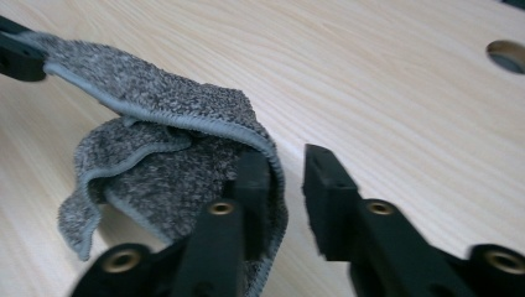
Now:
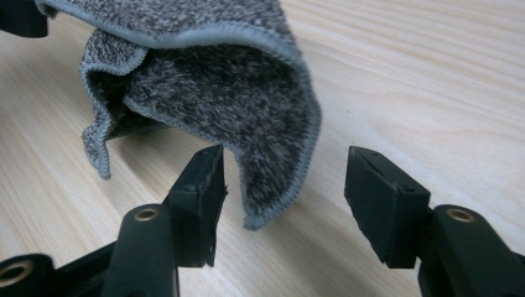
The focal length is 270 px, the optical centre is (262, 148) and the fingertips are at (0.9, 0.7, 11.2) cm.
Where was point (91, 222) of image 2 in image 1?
[51, 282]
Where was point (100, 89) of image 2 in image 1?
[93, 189]
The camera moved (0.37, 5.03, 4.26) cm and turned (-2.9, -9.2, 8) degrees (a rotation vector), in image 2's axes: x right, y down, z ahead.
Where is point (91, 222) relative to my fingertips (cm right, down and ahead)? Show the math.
Match in image 1: (51, 282)
Lens distortion: small
Corrected for the turn = (51, 282) rotated by (2.9, 9.2, -8) degrees = (134, 275)
Disparity in y = 275 - 222 = 53 px
Pixels from centre = 275 - 148 = 127 px
Depth = (focal length · move down - pixels from centre · move ahead) / disparity = (270 · 5.03 - 127 · 4.26) / 53 = (1358.1 - 541.02) / 53 = 817.08 / 53 = 15.4 cm
Right of the camera = (x - centre x) · depth / focal length = (91 - 262) · 15.4 / 270 = -9.8 cm
Down from the camera = (y - centre y) · depth / focal length = (222 - 148) · 15.4 / 270 = 4.2 cm
From the fingertips = (right, down, depth) - fingertips = (-9.8, 4.2, 15.4) - (0.9, 0.7, 11.2) = (-10.7, 3.5, 4.2) cm
Would the fingertips close on that exact spot? no
